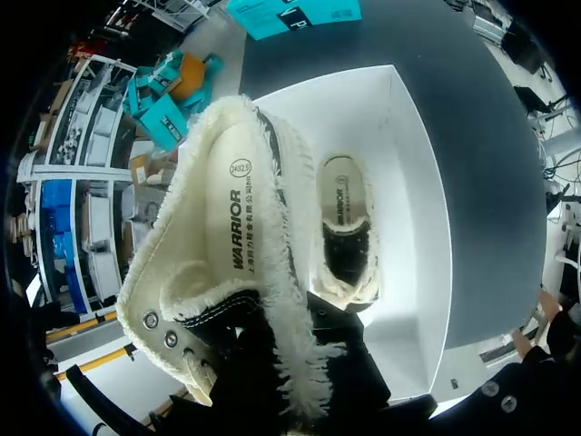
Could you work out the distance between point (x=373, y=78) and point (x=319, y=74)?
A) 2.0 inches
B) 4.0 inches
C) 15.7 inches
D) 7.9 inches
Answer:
D
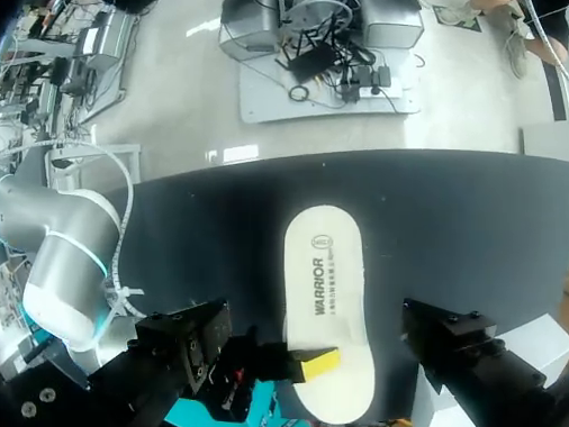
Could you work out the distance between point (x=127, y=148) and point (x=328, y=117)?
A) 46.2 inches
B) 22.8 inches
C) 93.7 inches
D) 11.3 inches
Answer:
A
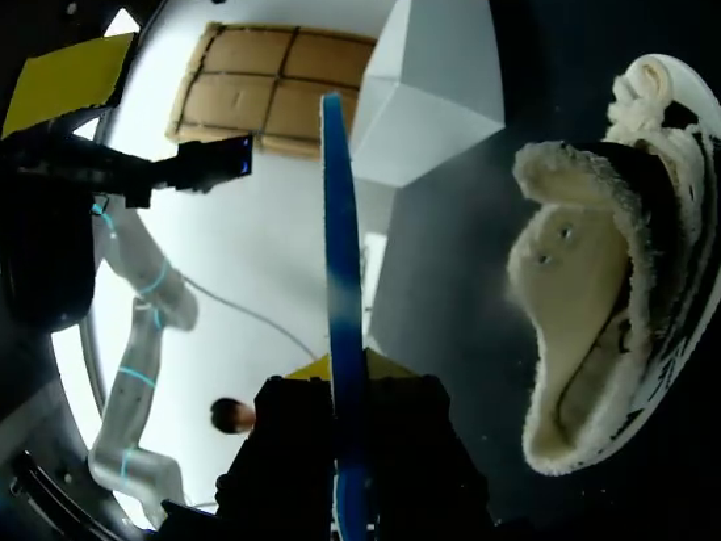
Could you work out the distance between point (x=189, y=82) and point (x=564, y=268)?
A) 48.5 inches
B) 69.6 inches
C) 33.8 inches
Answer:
B
